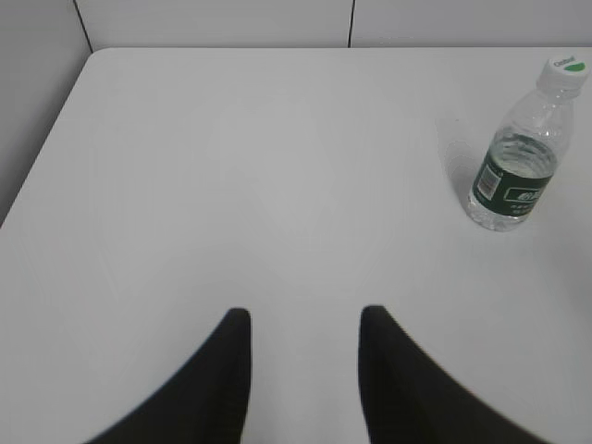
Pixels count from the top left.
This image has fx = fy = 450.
how much do i slide the jaws over and up or down so they're lined up on the cap near (565, 69)
Measure in centimeters. Leave out the unit. Positive means right and down.
20.2, -4.5

Estimate how much forward motion is left before the fingertips come level with the cap near (565, 69). Measure in centimeters. Leave out the unit.
26.6

